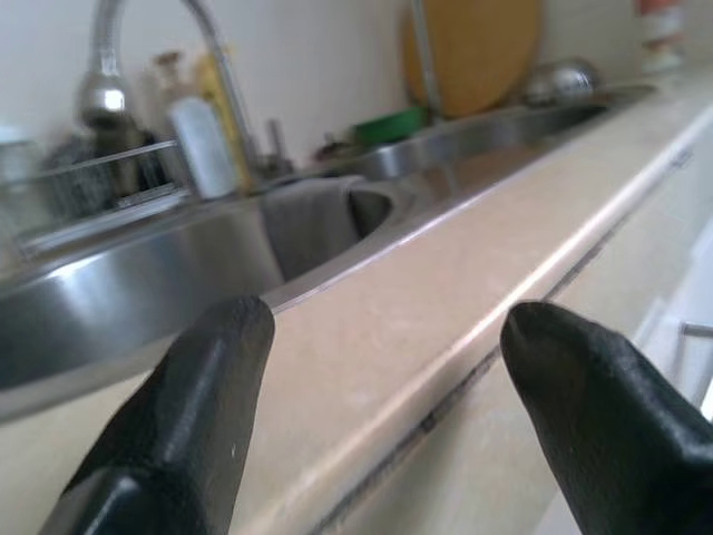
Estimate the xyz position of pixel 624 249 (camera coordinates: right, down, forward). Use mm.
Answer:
(115, -9, 194)

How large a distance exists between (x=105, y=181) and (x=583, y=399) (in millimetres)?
566

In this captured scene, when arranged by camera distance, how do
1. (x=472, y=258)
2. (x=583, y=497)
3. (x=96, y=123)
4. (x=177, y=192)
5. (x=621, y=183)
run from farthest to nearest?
(x=177, y=192)
(x=96, y=123)
(x=621, y=183)
(x=472, y=258)
(x=583, y=497)

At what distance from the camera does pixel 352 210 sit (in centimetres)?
45.9

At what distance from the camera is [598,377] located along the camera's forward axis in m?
0.069

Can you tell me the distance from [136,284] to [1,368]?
0.153m

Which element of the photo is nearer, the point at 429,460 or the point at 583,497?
the point at 583,497

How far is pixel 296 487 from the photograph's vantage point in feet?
0.267

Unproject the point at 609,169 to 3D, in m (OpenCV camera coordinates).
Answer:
(0.128, -0.051, 0.230)

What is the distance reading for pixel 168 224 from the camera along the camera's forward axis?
536mm

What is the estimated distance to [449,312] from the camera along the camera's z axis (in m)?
0.126

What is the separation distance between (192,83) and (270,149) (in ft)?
0.510

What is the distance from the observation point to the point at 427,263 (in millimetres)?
161

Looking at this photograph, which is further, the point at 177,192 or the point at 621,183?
the point at 177,192

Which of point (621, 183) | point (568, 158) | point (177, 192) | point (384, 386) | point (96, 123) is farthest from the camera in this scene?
point (177, 192)

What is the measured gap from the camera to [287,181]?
1.874 ft

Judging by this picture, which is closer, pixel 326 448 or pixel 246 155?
pixel 326 448

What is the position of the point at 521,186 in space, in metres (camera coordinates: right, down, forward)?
(0.083, -0.042, 0.230)

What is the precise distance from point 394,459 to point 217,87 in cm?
63.6

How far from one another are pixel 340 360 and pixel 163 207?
510mm

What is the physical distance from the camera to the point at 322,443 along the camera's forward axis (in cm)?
9.0

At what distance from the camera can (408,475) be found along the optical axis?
100mm

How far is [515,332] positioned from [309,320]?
0.064 metres
